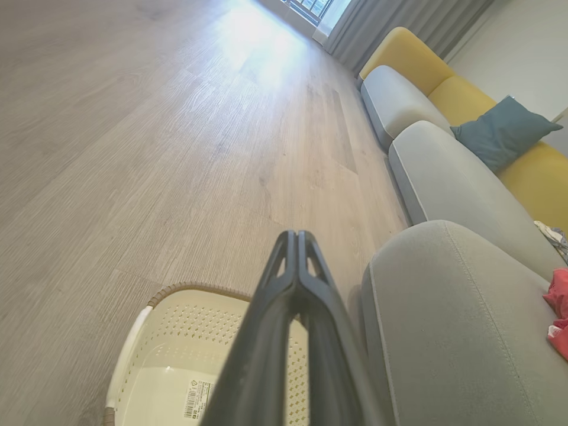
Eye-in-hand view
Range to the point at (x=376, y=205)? 1.29 metres
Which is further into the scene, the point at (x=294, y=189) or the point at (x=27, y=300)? the point at (x=294, y=189)
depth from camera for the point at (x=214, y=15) 1.82 metres
